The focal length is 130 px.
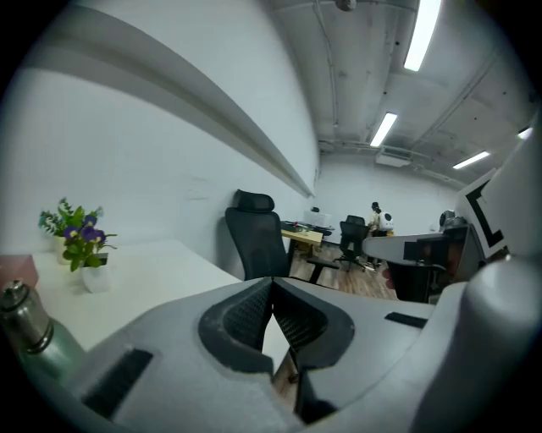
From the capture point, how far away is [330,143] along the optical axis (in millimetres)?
3595

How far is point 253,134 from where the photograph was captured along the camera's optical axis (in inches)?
33.95

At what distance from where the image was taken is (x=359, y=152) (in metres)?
3.693

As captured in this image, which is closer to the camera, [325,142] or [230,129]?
[230,129]

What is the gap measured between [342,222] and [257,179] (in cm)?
180.5

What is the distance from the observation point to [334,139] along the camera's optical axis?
3350mm

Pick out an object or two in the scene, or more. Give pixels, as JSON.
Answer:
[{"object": "travel cup", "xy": [24, 326]}]

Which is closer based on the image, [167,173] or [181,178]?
[167,173]

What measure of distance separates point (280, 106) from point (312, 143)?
1.915 metres

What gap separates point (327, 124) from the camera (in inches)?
110.16

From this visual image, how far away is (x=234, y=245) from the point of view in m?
0.996

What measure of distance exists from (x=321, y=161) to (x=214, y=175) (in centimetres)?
448.3

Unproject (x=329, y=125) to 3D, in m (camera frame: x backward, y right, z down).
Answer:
(-2.820, 1.560, -2.395)

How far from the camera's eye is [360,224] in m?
1.885

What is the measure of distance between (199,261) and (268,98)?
3.929 ft

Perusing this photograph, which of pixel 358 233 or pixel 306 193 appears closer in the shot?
pixel 358 233

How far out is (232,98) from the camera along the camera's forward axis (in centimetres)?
51.6

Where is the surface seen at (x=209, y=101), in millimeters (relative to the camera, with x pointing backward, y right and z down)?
(-508, -322, -605)
